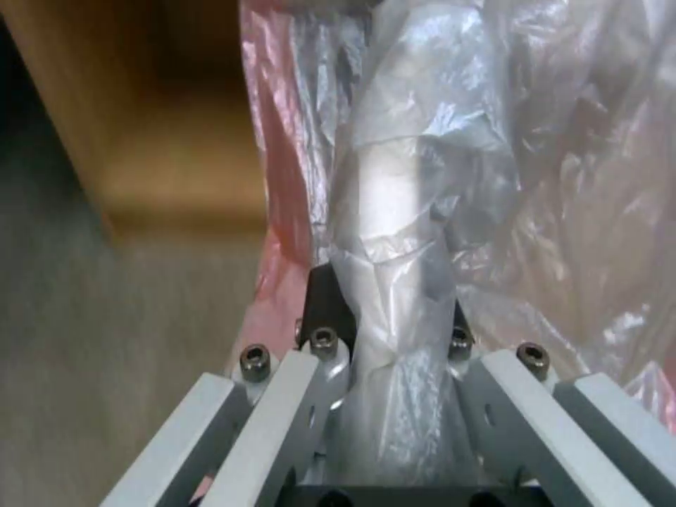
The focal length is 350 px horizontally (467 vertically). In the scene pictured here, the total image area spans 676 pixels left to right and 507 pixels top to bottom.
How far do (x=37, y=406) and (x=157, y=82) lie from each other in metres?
0.368

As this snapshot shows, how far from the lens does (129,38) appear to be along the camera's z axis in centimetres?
45.4

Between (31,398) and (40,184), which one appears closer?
(31,398)

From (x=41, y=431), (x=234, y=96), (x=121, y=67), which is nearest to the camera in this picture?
(x=41, y=431)

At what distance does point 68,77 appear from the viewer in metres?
0.346

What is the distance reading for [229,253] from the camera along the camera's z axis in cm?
45.9

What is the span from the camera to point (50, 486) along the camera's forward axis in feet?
1.040

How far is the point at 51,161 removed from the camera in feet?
1.682

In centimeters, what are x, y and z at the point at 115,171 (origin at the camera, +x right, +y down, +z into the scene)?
(-28.1, -7.8, 43.4)

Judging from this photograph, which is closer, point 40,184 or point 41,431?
point 41,431

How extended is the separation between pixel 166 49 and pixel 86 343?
1.231ft

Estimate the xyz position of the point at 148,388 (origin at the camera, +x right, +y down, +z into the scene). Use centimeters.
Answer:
(-20.4, 11.0, 37.1)

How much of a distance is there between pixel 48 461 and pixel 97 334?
104mm

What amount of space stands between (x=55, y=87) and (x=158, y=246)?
0.567 feet

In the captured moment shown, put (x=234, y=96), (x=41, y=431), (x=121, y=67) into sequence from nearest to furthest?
(x=41, y=431) → (x=121, y=67) → (x=234, y=96)

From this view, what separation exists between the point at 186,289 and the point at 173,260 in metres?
0.041

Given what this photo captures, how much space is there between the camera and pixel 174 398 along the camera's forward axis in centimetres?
36.9

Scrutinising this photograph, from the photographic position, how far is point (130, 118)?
463 millimetres

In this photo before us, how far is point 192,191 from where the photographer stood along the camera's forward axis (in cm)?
44.2

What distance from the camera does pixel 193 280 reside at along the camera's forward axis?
439mm

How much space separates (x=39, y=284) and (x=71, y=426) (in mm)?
156

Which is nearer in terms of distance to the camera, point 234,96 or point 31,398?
point 31,398

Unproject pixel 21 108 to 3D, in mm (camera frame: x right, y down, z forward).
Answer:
(-522, -180, 564)
